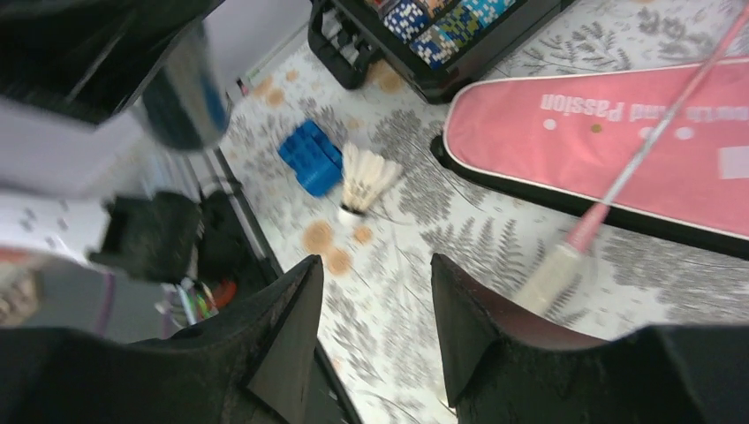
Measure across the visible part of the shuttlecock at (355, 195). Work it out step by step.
Real span ≈ 8.2 cm
Edges: (343, 224), (375, 153)
Apparent span = √((375 - 343)² + (224 - 153)²) = 78 px
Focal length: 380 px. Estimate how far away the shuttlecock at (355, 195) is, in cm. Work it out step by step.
Distance = focal length · real span / apparent span = 380 · 8.2 / 78 = 39.9 cm
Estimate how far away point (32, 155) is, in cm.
56.1
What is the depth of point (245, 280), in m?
0.439
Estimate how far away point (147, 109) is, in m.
0.213
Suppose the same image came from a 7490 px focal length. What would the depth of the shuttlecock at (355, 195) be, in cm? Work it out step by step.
Distance = focal length · real span / apparent span = 7490 · 8.2 / 78 = 787.4 cm
